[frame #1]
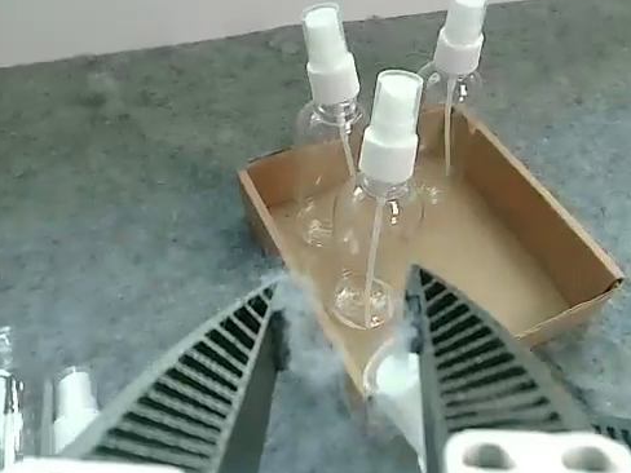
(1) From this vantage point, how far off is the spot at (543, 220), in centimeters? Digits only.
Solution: 39.4
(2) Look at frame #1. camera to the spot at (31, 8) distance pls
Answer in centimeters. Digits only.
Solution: 52.5
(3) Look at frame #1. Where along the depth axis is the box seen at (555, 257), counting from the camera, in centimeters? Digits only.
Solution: 39.5
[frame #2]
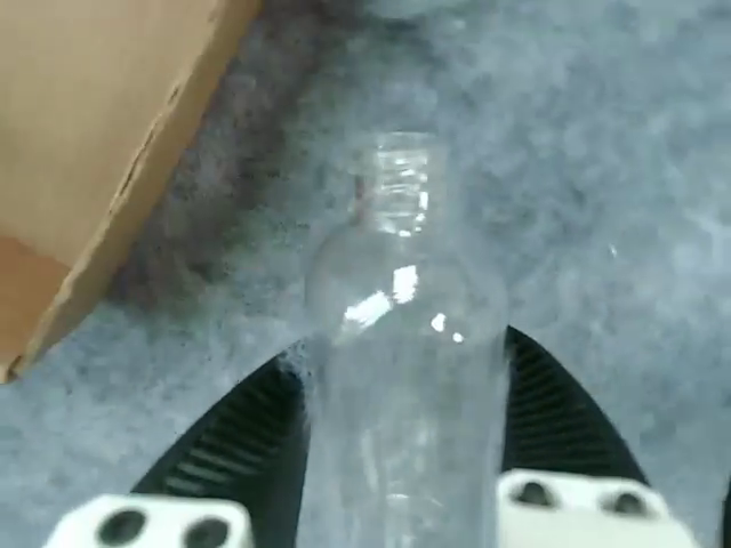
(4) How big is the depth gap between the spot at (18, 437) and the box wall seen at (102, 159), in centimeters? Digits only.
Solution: 3.6
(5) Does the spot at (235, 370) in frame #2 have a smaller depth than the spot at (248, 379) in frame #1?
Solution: nope
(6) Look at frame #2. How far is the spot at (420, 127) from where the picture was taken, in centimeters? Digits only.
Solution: 13.5
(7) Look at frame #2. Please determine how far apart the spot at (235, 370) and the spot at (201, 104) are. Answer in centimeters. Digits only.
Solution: 8.1
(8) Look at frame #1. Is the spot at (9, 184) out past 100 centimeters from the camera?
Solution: nope
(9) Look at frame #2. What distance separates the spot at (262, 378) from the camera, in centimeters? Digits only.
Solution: 11.2
